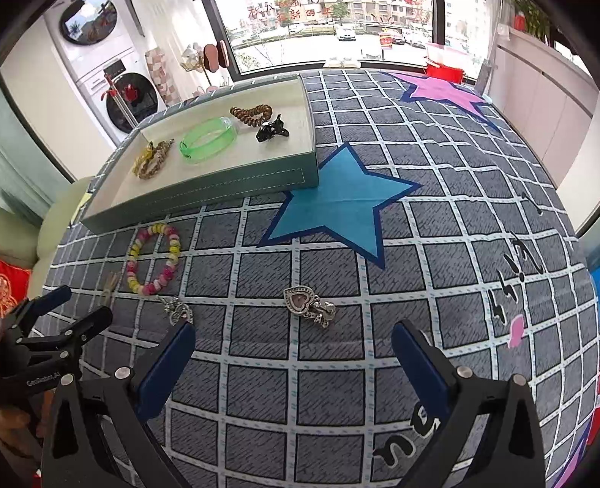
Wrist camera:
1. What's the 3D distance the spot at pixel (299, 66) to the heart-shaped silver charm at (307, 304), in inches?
In the real scene, the spot at pixel (299, 66) and the heart-shaped silver charm at (307, 304) are separated by 80.2 inches, point to point.
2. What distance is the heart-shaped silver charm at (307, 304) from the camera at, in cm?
The camera is separated from the heart-shaped silver charm at (307, 304) by 13.5 centimetres.
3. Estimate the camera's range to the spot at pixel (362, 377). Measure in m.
In camera coordinates, the spot at pixel (362, 377) has a depth of 0.109 metres.
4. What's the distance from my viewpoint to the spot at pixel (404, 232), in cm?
From the viewpoint of this photo, the spot at pixel (404, 232) is 15.3 centimetres away.
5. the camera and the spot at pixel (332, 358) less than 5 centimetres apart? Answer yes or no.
No
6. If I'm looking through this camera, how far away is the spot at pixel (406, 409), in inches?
From the viewpoint of this photo, the spot at pixel (406, 409) is 3.7 inches away.
